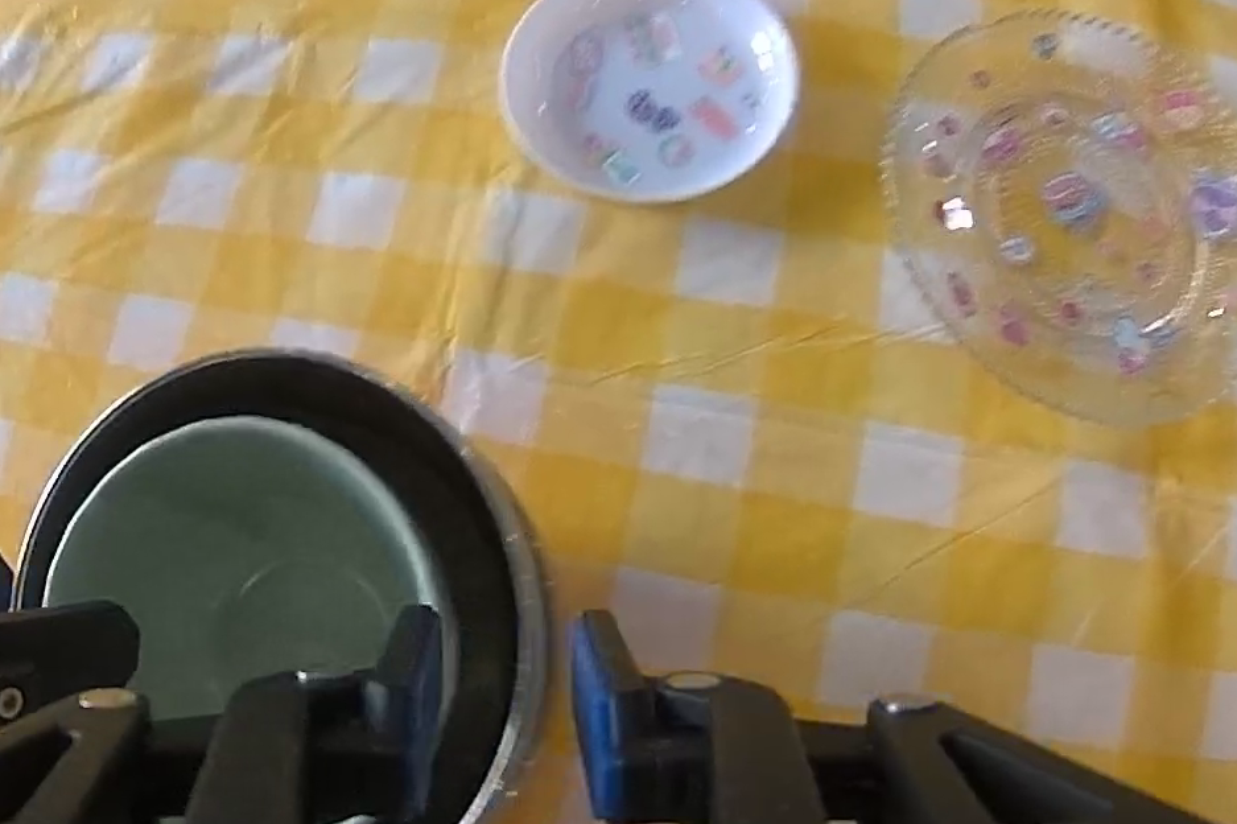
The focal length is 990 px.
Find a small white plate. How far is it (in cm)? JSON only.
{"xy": [643, 78], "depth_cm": 32.1}
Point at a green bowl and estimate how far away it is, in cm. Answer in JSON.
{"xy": [255, 548], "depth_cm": 18.3}
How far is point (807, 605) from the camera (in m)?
0.27
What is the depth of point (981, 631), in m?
0.26
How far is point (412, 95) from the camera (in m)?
0.34
